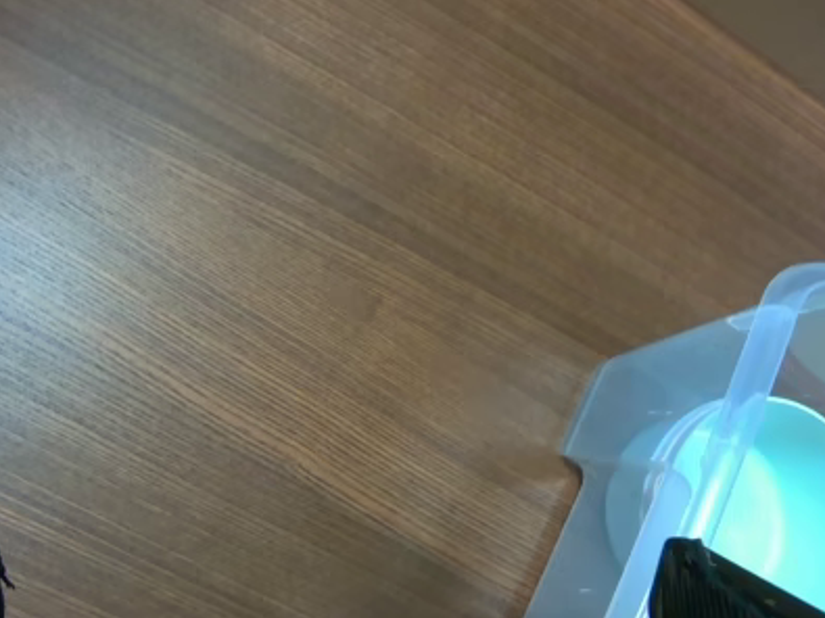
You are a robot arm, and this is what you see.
If the end effector travels 14 inches straight along where it's pointed, does it stop short of the teal bowl at 800,518? Reply YES or NO. -> NO
Horizontal alignment with the teal bowl at 800,518 requires moving which way, left or right? -> right
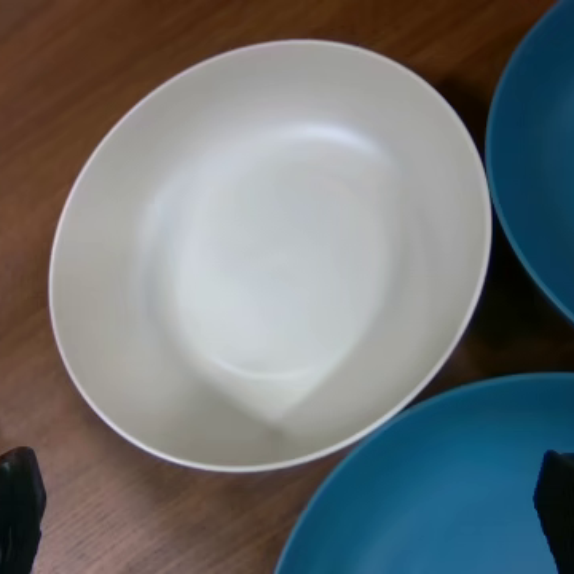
If the end effector travels 6 inches straight along where it's pointed, does it stop short of the dark blue plate at 423,507? Reply YES or NO. -> NO
Horizontal alignment with the dark blue plate at 423,507 requires moving which way, left or right? -> right
